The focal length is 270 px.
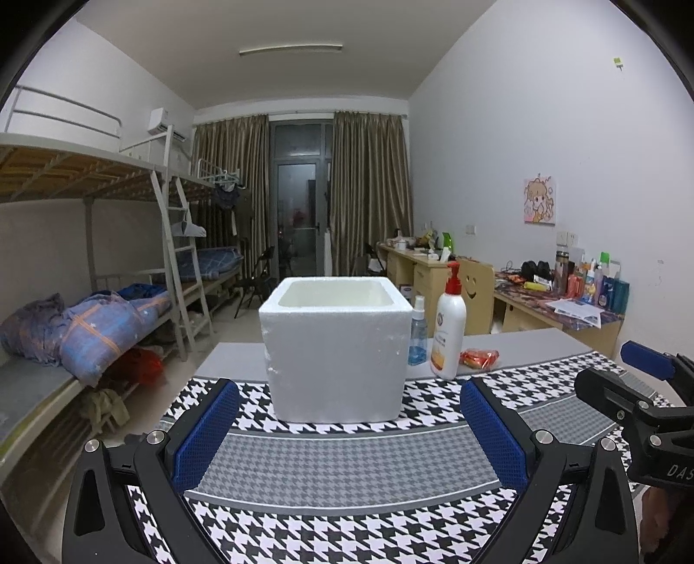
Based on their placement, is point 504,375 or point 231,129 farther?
point 231,129

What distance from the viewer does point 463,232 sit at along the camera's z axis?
2.351 m

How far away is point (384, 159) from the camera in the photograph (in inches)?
138.03

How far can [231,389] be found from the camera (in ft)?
0.329

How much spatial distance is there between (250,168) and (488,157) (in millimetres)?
3091

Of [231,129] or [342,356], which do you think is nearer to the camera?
[342,356]

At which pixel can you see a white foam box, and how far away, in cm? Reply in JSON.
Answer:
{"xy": [336, 347], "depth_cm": 29.5}

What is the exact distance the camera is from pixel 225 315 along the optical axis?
2888 millimetres

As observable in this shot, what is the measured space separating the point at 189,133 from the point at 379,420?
179.31 inches

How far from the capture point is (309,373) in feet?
0.994

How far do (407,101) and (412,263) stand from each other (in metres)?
2.858

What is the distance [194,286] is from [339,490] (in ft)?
6.337

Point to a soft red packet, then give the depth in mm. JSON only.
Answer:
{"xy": [478, 359], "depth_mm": 452}

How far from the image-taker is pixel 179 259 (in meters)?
2.894

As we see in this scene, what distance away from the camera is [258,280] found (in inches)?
117.17

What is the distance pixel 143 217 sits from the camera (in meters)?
2.303

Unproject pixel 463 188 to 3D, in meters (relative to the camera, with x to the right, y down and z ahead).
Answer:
(1.096, -1.088, 2.234)

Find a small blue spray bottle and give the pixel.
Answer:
[417, 332]

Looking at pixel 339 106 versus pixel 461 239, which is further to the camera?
pixel 339 106

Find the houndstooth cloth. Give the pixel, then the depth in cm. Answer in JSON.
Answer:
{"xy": [347, 460], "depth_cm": 26.7}

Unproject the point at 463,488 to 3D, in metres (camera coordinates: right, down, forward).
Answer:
(0.120, 0.197, 0.213)
